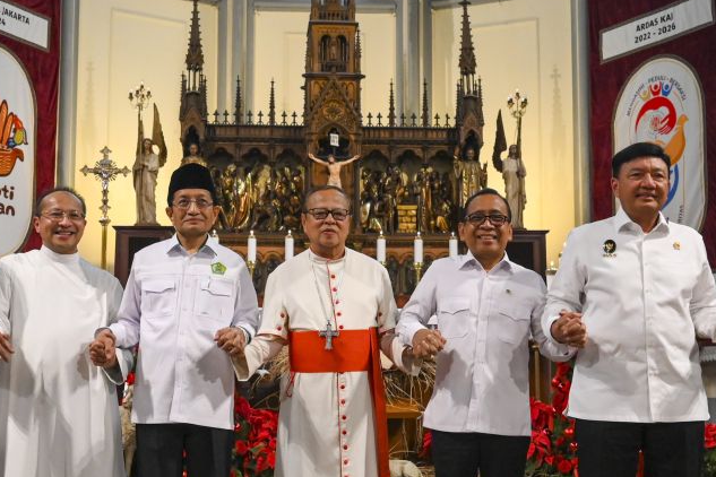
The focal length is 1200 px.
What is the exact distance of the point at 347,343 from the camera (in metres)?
4.57

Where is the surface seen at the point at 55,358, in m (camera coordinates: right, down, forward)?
(-1.11, 0.44, 4.38)

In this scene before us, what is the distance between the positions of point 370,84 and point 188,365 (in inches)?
425

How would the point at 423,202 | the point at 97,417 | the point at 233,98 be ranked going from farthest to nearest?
1. the point at 233,98
2. the point at 423,202
3. the point at 97,417

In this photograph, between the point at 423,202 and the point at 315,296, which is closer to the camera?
the point at 315,296

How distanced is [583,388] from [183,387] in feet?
4.73

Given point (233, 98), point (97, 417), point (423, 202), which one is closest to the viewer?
point (97, 417)

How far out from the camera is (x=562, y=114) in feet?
46.7

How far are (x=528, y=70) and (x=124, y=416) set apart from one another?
9.09 meters

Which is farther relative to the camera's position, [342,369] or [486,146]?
[486,146]

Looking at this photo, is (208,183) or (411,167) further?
(411,167)

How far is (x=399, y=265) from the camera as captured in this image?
1192 centimetres

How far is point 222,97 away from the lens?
1465cm

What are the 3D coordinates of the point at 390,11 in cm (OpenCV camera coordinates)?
(41, -286, 1505)

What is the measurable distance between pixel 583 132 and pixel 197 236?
998cm

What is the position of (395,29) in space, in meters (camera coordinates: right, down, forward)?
(0.47, -2.62, 14.98)

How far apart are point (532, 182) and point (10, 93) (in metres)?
6.07

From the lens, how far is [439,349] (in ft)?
14.0

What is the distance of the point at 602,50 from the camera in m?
13.9

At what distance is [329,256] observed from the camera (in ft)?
15.3

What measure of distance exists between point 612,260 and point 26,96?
1015 cm

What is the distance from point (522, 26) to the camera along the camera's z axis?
14601 mm

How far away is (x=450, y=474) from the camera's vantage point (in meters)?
4.39
